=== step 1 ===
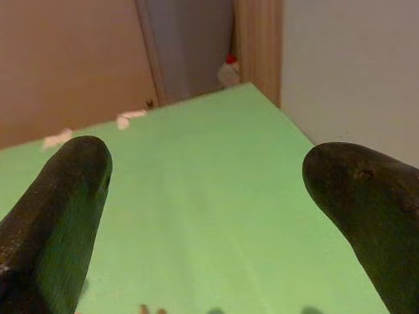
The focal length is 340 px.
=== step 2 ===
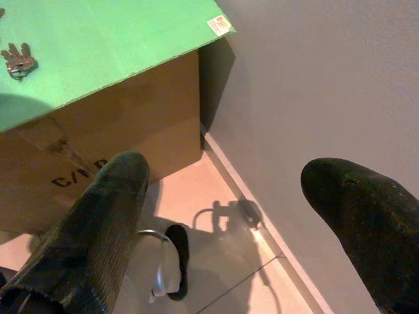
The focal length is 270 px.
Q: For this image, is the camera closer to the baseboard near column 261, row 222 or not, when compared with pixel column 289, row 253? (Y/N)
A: N
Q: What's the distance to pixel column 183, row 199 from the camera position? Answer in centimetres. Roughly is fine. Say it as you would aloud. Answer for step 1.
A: Forty-two centimetres
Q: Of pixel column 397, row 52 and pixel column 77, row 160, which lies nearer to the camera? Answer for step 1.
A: Pixel column 77, row 160
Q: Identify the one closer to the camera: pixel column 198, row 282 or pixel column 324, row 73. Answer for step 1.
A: Pixel column 198, row 282
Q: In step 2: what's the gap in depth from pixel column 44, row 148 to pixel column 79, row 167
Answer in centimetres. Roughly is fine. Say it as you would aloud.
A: Ten centimetres
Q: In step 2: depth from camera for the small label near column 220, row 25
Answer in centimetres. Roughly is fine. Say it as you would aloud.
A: Thirty-five centimetres
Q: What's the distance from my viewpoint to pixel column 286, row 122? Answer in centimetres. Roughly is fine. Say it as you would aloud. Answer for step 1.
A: Fifty-four centimetres
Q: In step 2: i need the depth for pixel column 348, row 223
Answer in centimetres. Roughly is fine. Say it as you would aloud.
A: Eight centimetres
